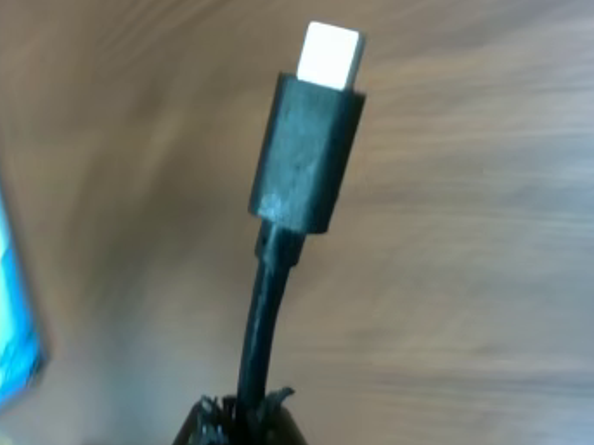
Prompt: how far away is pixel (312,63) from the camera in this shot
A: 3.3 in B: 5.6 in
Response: A

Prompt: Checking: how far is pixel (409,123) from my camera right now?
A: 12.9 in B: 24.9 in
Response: A

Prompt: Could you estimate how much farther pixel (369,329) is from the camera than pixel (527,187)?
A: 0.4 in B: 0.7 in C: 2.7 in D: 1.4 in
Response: C

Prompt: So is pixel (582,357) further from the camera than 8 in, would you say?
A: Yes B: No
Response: A

